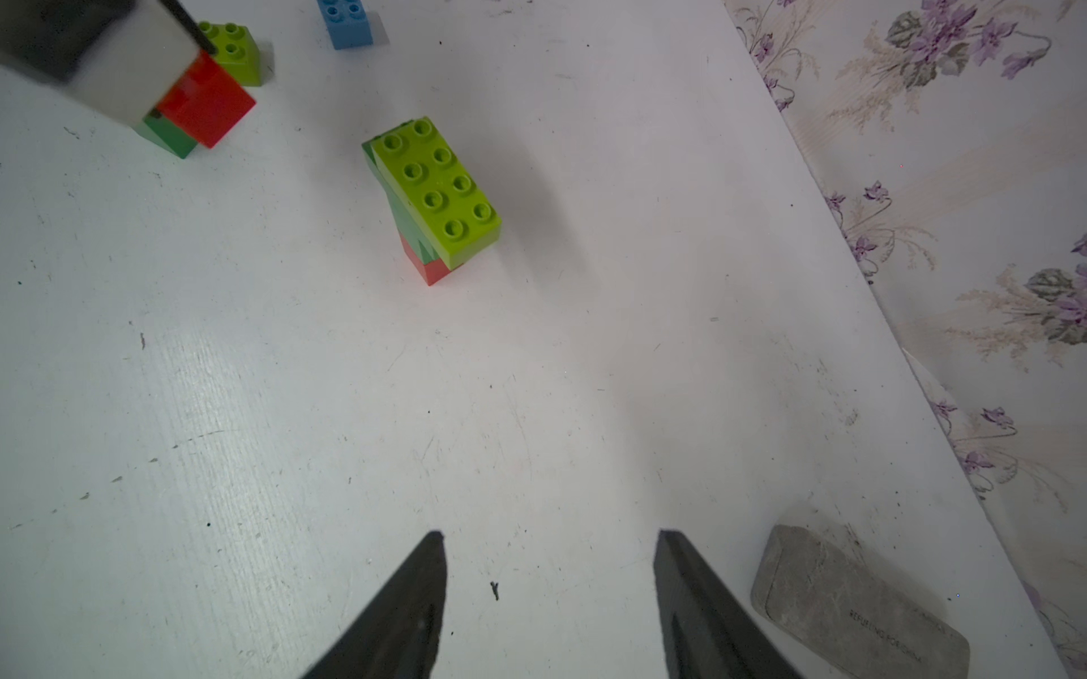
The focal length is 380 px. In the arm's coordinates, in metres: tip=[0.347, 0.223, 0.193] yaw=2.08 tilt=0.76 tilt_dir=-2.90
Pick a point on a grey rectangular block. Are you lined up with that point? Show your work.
Grey rectangular block: at (858, 605)
Spot straight below the gripper: (486, 486)
Error right in the picture ≈ 0.272 m
Error up in the picture ≈ -0.079 m
Picture right, in the arm's axes = (cos(yaw), sin(yaw)) = (cos(2.08), sin(2.08)) = (-0.487, 0.873)
Picture up, in the arm's axes = (-sin(yaw), cos(yaw)) = (-0.873, -0.487)
Move = error right * picture right + error up * picture up = 0.272 * (-0.487, 0.873) + (-0.079) * (-0.873, -0.487) = (-0.063, 0.276) m
Goal = tip + move = (0.347, 0.223) + (-0.063, 0.276) = (0.284, 0.499) m
Length of the move = sqrt((-0.063)^2 + 0.276^2) = 0.283 m
Lined up (within 0.02 m)? 0.283 >= 0.02, so no
